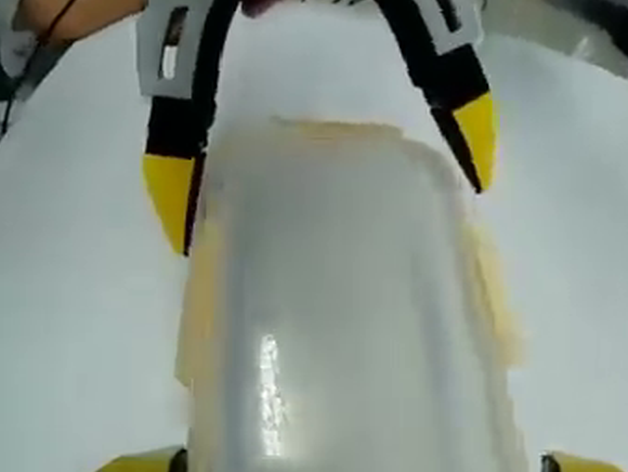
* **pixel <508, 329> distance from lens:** 0.21 meters
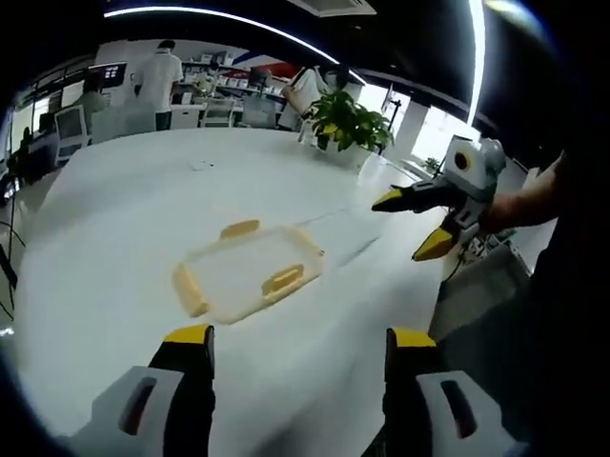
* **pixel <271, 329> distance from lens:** 0.19 meters
